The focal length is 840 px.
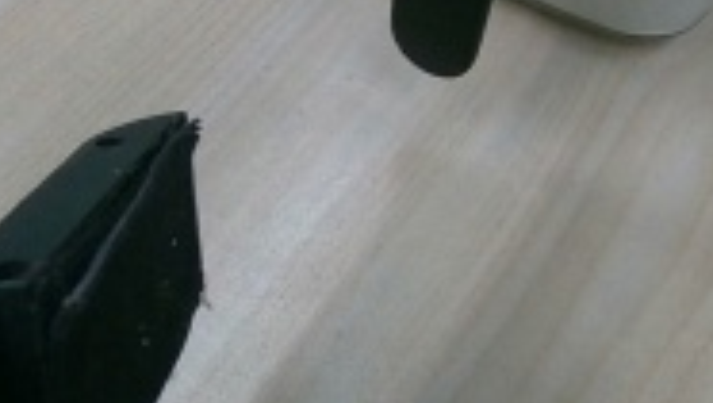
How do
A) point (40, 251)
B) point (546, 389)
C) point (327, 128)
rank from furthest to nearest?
point (327, 128) > point (546, 389) > point (40, 251)

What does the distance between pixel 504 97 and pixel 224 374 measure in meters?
0.071

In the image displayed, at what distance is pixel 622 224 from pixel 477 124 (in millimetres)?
32

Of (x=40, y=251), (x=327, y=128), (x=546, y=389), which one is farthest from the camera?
(x=327, y=128)

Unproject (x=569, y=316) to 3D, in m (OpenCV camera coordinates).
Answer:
(0.035, 0.019, 0.138)

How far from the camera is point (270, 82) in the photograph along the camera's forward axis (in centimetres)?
16.1

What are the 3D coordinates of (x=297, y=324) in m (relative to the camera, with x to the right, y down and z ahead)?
(-0.009, 0.019, 0.139)

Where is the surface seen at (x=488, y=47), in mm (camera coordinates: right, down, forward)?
(27, -31, 163)

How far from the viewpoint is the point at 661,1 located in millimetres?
152

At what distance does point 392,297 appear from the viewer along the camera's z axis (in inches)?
5.53

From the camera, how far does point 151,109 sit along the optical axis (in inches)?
6.25

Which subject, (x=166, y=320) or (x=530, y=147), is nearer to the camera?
(x=166, y=320)

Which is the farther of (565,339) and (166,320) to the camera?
(565,339)

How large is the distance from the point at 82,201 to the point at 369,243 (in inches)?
2.89

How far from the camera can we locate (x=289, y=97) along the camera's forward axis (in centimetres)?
15.9

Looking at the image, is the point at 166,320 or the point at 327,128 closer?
the point at 166,320

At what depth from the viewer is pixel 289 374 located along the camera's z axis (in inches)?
5.34

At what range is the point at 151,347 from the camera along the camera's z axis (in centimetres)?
8.6

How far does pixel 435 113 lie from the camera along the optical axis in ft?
0.513

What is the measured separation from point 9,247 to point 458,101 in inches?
3.98

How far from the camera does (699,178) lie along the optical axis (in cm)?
14.8

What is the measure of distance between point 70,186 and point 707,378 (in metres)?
0.102
